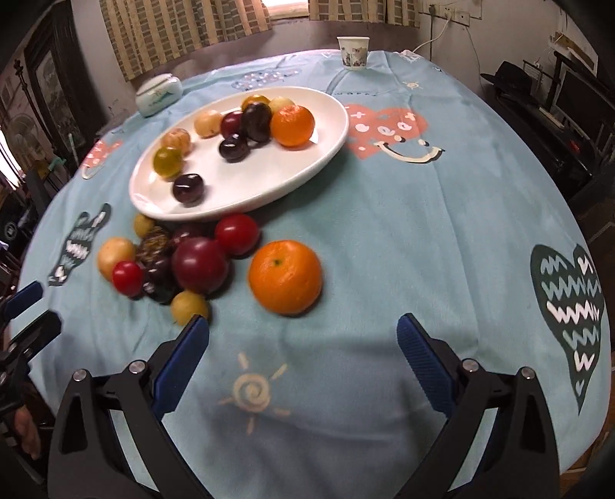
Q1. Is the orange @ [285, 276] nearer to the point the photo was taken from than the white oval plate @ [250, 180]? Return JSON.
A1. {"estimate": true}

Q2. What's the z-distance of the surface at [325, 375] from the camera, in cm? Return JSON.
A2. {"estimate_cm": 12.2}

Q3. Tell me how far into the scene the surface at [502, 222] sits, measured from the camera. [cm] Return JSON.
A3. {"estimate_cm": 15.3}

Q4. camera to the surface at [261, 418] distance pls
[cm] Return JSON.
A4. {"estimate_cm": 11.0}

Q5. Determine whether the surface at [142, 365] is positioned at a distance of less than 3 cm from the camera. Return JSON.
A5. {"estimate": false}

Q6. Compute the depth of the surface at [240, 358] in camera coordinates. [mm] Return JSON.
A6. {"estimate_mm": 133}

